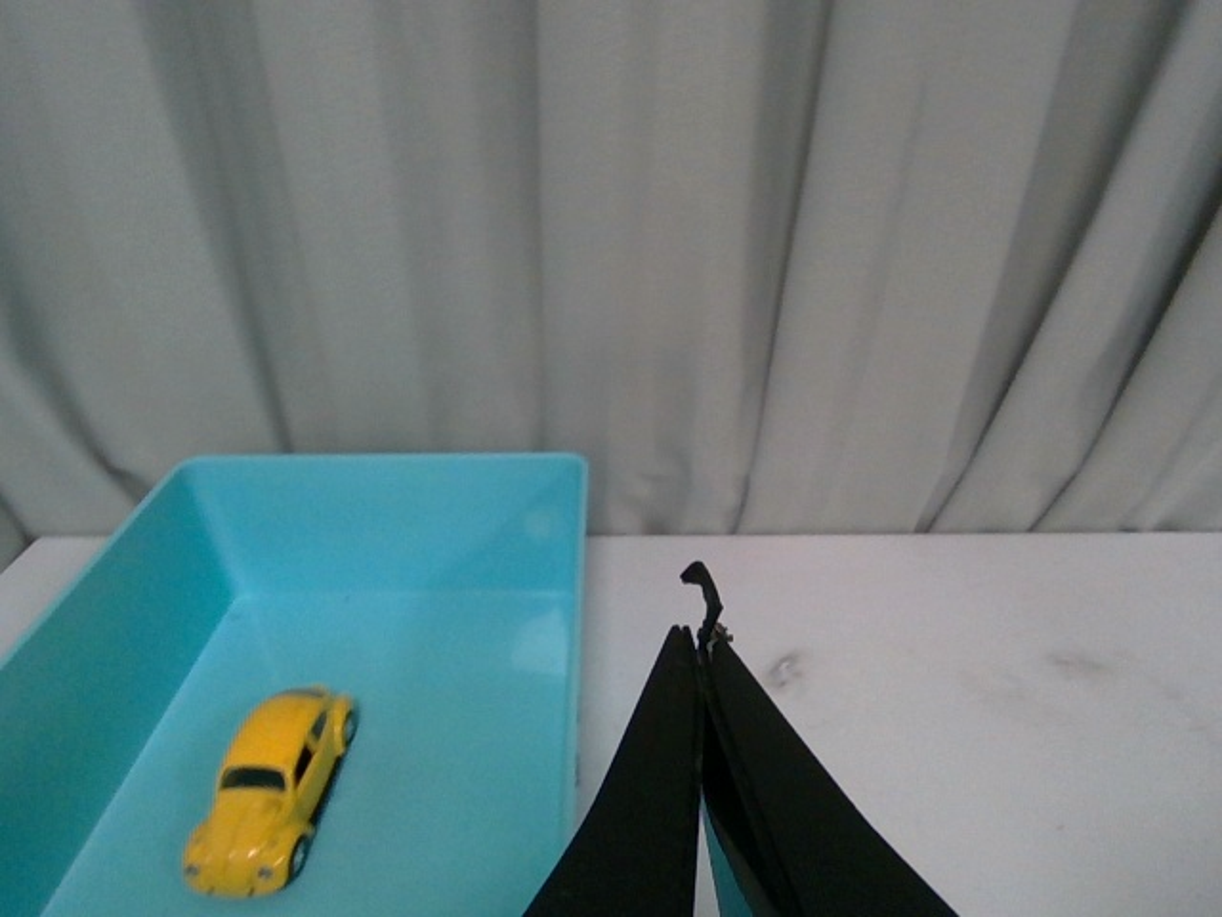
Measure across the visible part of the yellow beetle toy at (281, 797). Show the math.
True span ≈ 4.6 cm
Endpoints: (220, 770), (316, 813)
Span in pixels = √((316 − 220)² + (813 − 770)²) = 105 px
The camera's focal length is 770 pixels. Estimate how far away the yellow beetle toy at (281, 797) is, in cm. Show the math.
Depth = focal length × true span / span in pixels = 770 × 4.6 / 105 = 33.7 cm
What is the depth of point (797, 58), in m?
0.373
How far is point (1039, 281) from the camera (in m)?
0.443
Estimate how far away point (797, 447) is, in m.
0.499
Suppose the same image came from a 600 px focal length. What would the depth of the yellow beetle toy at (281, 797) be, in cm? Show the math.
Depth = focal length × true span / span in pixels = 600 × 4.6 / 105 = 26.3 cm
